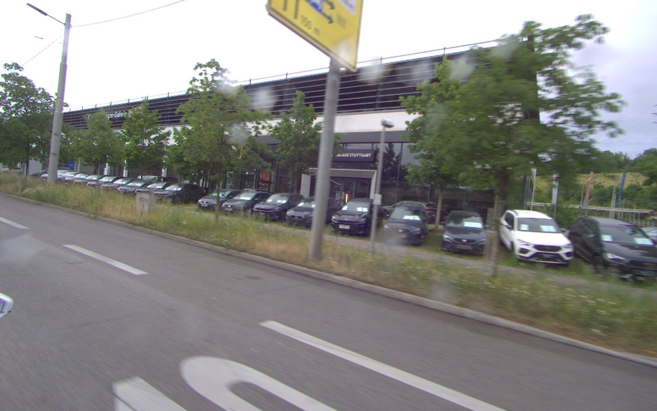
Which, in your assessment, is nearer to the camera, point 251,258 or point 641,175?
point 251,258

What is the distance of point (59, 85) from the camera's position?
21345mm

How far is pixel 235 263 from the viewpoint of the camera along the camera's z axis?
8550mm

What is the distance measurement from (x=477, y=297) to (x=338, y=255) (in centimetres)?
378

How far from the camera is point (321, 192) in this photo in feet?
28.7

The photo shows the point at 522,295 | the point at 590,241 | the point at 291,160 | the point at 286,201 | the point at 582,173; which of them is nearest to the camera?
the point at 522,295

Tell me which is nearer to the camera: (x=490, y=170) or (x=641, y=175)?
(x=490, y=170)

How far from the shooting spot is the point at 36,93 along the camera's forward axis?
22644 mm

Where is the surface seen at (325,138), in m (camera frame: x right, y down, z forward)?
(-0.11, -1.90, 8.74)

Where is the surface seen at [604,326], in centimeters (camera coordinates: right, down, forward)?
(452, 178, 557)

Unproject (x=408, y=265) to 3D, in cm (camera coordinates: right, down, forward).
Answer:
(206, 127, 888)

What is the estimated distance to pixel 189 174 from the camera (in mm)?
27135

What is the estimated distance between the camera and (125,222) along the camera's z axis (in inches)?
520

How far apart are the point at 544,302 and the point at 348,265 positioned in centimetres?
428

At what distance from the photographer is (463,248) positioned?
12.9 m

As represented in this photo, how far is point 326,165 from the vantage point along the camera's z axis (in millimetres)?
8755

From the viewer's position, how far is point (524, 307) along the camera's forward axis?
20.5ft

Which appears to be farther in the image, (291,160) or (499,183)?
(291,160)

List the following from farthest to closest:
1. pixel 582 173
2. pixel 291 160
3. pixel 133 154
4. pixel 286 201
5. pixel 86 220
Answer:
pixel 133 154 → pixel 291 160 → pixel 286 201 → pixel 86 220 → pixel 582 173

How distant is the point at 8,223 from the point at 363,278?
11017 millimetres

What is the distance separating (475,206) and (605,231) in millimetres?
27674

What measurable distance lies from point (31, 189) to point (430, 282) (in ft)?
78.0

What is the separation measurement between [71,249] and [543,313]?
9.91 m
